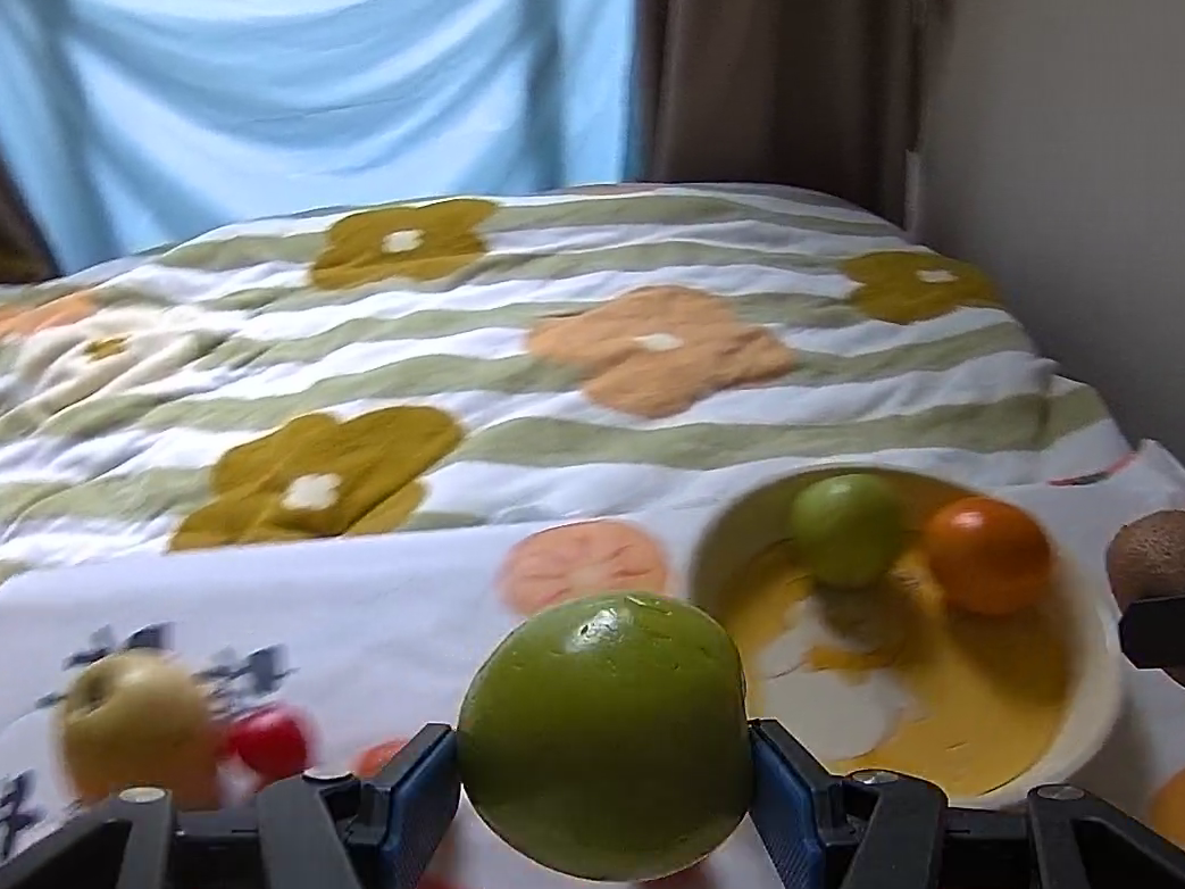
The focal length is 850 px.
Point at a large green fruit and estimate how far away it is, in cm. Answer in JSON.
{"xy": [606, 732], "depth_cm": 12.6}
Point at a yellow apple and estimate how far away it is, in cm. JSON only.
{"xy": [134, 723], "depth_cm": 27.1}
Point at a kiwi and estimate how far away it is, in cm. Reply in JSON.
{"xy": [1175, 563], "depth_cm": 18.4}
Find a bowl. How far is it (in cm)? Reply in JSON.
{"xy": [1088, 683], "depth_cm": 32.1}
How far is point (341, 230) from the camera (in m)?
1.19
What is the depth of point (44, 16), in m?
1.10
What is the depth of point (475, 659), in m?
0.37
